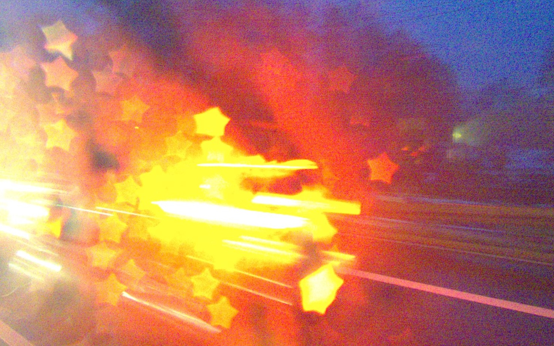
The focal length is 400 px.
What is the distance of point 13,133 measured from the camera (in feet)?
157

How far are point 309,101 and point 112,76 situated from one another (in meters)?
23.6

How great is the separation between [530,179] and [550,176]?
3627 millimetres

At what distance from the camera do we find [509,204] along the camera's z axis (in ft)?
22.0

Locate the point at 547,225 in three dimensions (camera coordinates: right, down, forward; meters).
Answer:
(4.08, 0.75, 6.48)

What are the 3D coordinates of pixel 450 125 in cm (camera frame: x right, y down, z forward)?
(2311, -636, 5546)

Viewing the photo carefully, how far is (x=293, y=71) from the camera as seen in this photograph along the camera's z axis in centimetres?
2660

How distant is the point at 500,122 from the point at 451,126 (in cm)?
1441

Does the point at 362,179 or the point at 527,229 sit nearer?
the point at 527,229

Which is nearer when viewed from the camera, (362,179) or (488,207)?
(488,207)

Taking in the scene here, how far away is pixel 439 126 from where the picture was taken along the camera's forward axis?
167 feet

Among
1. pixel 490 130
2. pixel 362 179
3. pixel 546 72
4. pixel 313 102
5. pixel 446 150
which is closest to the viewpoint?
pixel 313 102

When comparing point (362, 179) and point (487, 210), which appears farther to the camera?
point (362, 179)

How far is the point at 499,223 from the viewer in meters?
6.84

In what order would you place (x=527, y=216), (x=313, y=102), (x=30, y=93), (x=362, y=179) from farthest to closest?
(x=30, y=93) > (x=362, y=179) > (x=313, y=102) > (x=527, y=216)

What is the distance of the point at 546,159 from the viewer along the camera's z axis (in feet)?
249

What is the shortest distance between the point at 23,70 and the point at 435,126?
52996 mm

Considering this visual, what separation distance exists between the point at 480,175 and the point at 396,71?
2394 inches

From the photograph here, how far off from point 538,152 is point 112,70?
75.1 m

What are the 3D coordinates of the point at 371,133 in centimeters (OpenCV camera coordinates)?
(617, -253, 2658)

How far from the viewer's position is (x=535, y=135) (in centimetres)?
7399

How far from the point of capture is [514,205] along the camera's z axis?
6.71 metres

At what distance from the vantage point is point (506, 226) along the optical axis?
676cm
